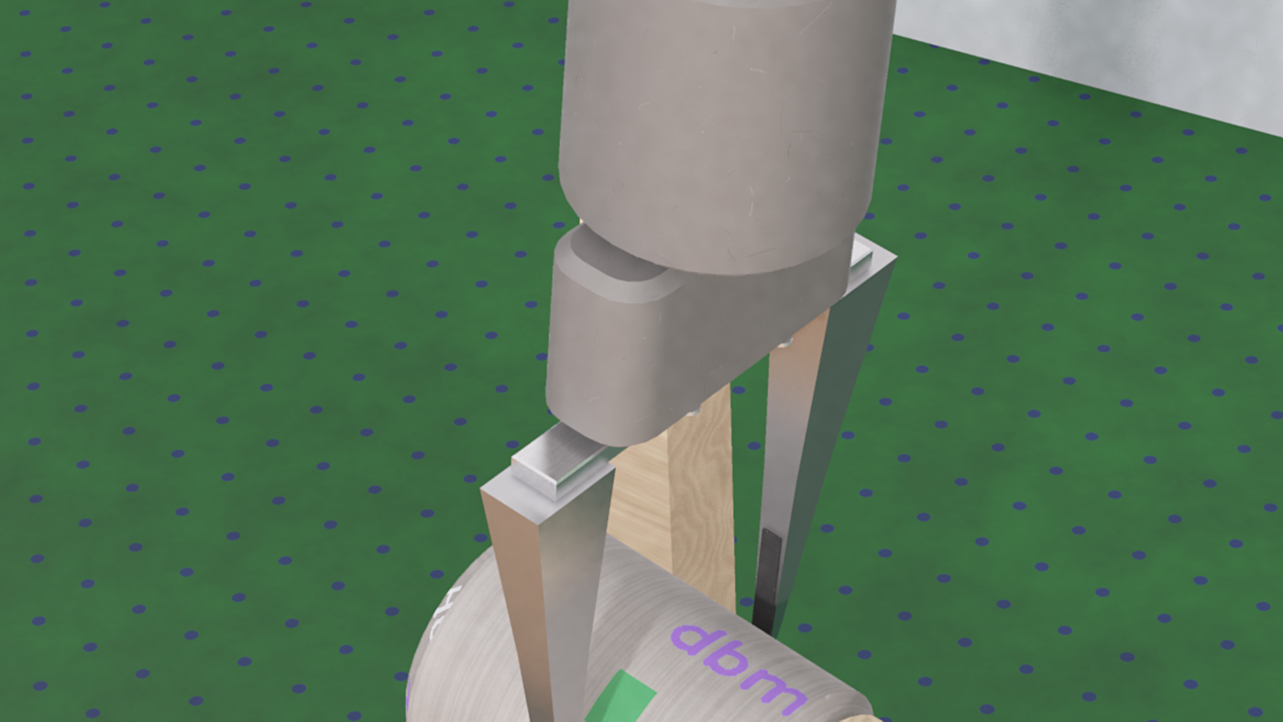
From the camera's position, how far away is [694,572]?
1923 millimetres

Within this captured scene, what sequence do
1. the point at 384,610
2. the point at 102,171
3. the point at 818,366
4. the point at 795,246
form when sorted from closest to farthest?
1. the point at 795,246
2. the point at 818,366
3. the point at 384,610
4. the point at 102,171

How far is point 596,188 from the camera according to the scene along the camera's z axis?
826mm

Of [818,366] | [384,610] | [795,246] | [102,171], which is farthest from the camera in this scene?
[102,171]

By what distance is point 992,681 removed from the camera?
2.55 meters

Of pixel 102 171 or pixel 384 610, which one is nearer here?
pixel 384 610

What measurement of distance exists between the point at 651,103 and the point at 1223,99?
2349 mm

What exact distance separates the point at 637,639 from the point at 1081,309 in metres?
1.98

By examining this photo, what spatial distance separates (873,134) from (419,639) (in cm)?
181.1

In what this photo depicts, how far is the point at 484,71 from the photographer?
3209 mm

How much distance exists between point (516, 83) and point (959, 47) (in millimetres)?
378

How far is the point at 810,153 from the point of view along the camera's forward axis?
31.85 inches

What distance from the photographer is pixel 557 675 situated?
89.7cm

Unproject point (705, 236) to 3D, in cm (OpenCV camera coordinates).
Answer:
(1.4, -2.7, 81.8)

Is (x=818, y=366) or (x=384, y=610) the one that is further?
(x=384, y=610)

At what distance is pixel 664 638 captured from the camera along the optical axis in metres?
0.95

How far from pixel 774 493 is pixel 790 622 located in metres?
1.66

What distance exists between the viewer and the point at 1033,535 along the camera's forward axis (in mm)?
2679

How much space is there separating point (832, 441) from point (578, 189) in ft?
0.49

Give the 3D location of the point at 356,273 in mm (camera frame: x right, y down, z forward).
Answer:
(-224, -69, 2972)

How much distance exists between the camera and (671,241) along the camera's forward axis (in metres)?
0.82

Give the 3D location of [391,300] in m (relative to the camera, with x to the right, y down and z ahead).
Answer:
(-0.195, -0.048, 2.941)

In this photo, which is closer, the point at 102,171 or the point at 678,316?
the point at 678,316
